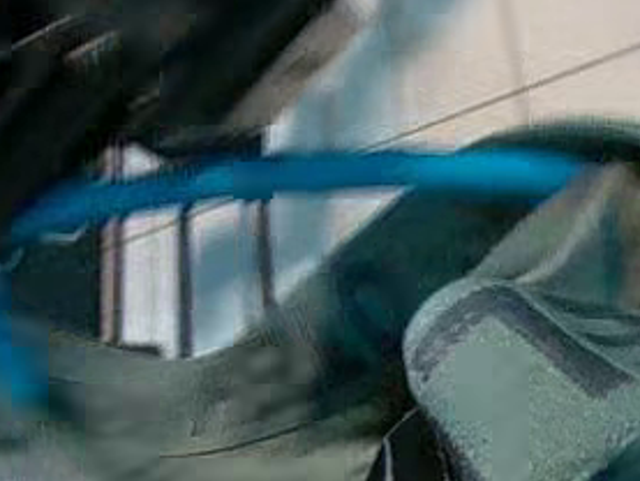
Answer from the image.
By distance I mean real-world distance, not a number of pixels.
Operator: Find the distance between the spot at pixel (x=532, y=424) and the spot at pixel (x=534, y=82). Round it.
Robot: 102 centimeters.
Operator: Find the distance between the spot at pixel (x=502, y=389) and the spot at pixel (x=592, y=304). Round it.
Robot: 3 centimeters.
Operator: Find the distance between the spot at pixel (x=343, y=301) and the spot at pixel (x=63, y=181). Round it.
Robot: 6 centimeters.
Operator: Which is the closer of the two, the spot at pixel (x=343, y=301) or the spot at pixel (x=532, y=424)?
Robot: The spot at pixel (x=532, y=424).
